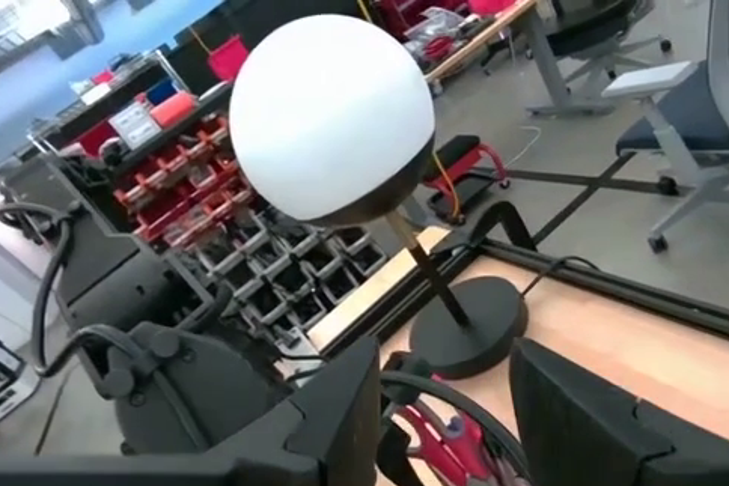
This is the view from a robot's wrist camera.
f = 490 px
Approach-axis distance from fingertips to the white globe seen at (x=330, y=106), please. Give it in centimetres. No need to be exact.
Roughly 34 centimetres ahead of the tips.
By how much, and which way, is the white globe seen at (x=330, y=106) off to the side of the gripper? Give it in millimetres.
Just about 66 millimetres left.
